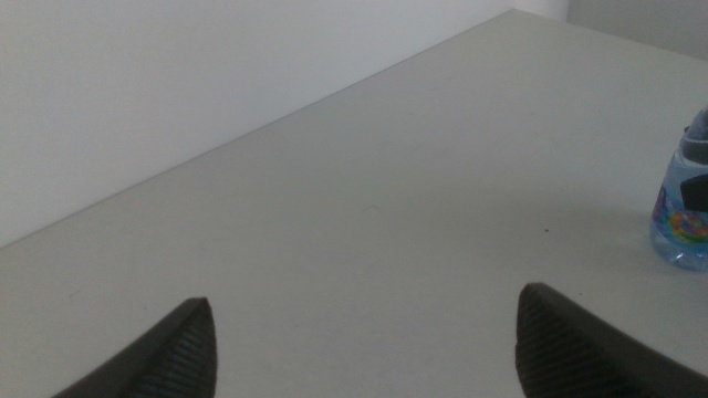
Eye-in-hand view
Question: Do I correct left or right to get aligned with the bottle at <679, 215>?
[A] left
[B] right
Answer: B

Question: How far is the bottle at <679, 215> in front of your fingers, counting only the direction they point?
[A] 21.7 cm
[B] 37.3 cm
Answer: A

